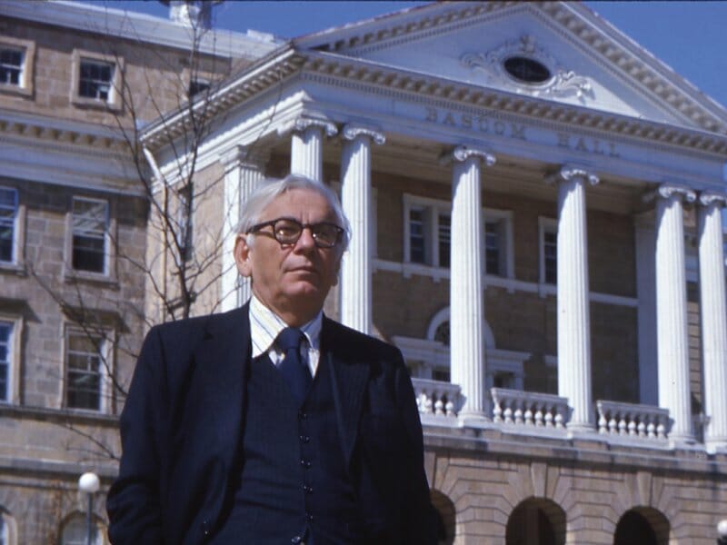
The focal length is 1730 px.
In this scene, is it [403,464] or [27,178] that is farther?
[27,178]

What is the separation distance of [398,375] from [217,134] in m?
34.1

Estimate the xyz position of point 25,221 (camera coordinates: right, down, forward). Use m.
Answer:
(-8.09, -1.23, 41.61)

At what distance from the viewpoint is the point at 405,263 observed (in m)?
42.3

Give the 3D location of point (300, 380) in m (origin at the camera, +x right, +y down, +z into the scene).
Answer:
(-0.23, 0.39, 6.31)

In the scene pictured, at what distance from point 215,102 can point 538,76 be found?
7933mm

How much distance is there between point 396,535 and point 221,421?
76 cm

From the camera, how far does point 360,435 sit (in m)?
6.29

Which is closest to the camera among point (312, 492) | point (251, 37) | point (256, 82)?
point (312, 492)

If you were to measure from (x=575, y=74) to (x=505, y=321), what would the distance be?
6467mm

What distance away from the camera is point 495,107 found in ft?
132

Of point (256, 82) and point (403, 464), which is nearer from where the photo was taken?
point (403, 464)

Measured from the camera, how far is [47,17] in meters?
43.1

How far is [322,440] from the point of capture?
619 cm

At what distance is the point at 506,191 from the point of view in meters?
43.9

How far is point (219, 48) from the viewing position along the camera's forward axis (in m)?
44.8

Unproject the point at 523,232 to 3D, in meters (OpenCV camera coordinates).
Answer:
(4.11, -1.01, 44.37)

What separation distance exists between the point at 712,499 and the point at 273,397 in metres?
36.6

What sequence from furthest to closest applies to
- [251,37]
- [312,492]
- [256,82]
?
1. [251,37]
2. [256,82]
3. [312,492]

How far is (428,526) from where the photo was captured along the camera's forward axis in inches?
252

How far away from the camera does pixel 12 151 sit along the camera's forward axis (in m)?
41.5

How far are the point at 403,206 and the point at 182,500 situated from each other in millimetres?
36605
